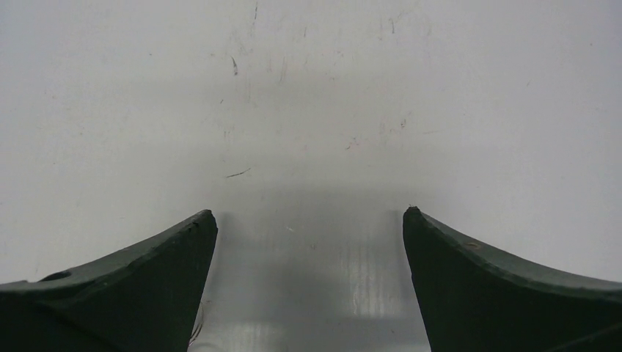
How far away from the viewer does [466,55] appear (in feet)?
0.64

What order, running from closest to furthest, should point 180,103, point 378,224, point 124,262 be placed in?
point 124,262, point 378,224, point 180,103

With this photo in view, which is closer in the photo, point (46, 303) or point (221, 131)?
point (46, 303)

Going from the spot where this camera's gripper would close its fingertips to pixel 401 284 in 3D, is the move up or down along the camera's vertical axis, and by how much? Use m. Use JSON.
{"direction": "down", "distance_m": 0.036}

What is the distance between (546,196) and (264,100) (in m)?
0.17

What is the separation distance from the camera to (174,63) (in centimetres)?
19.8

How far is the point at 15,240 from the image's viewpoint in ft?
0.56

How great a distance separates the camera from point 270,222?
0.17 meters

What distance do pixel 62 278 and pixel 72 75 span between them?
18.0cm

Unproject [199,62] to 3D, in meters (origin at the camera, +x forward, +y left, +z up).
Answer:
(0.198, 0.070, 0.073)

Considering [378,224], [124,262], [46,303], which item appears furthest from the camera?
[378,224]

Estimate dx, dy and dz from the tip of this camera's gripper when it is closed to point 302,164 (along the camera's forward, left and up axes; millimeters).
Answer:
(28, 4, 26)

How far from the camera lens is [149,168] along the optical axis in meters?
0.18

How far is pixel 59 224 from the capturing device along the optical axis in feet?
0.56

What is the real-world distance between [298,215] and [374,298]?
0.06 m

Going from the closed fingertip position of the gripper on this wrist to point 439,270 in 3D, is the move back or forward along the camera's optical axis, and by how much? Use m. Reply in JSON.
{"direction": "back", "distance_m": 0.042}

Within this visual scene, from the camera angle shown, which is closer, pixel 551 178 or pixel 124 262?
pixel 124 262

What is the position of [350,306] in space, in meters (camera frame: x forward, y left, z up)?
(0.156, -0.019, -0.063)

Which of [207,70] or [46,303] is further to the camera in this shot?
[207,70]

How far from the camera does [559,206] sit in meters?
0.17

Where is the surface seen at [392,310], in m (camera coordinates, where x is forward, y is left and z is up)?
(0.155, -0.040, -0.065)

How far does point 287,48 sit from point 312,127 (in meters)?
0.06

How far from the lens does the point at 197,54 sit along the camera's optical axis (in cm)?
19.9

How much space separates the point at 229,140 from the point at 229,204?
3.8 cm

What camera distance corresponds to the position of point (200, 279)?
128mm

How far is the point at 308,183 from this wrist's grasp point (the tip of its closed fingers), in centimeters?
2.9

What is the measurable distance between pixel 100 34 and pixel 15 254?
14.2 cm
